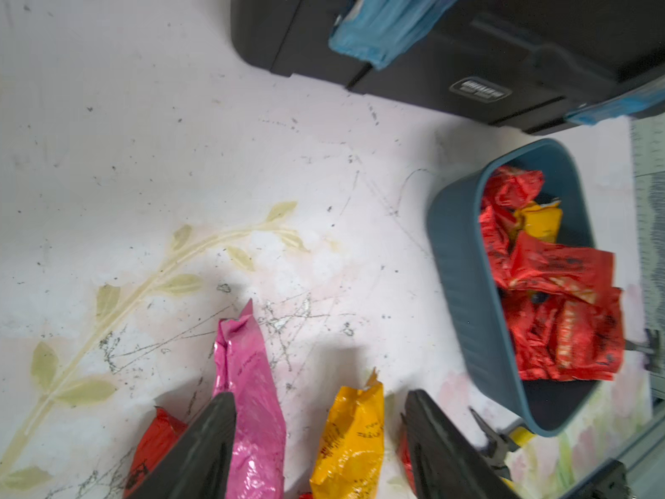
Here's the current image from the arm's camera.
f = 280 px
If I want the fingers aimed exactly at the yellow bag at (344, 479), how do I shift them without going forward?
1.7 cm right; 14.8 cm down
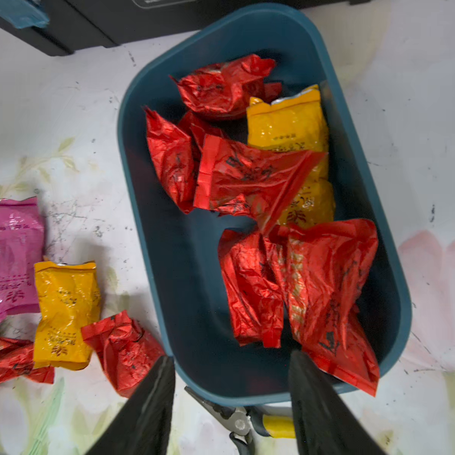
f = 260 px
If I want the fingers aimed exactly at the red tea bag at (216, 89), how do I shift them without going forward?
1.2 cm left; 8.6 cm up
